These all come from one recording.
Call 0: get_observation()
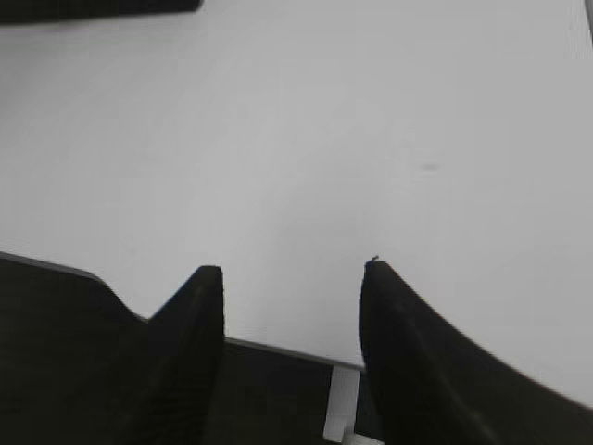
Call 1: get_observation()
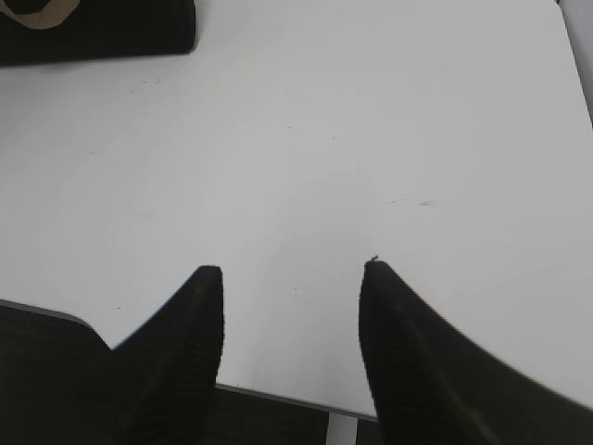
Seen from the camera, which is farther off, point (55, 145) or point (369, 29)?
Point (369, 29).

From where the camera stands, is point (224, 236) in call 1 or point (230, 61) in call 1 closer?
Point (224, 236) in call 1.

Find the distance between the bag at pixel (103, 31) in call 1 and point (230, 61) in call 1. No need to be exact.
Approximately 5 inches.

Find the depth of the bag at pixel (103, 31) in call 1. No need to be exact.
Approximately 17 inches.

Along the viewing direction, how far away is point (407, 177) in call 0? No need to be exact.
Approximately 15 inches.

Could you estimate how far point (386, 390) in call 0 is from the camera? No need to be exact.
Approximately 4 inches.

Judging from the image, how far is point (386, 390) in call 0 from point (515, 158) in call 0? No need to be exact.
Approximately 14 inches.

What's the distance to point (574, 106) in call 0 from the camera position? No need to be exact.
Approximately 17 inches.

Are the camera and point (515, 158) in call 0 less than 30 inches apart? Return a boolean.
True

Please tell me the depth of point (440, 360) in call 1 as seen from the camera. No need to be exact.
Approximately 3 inches.

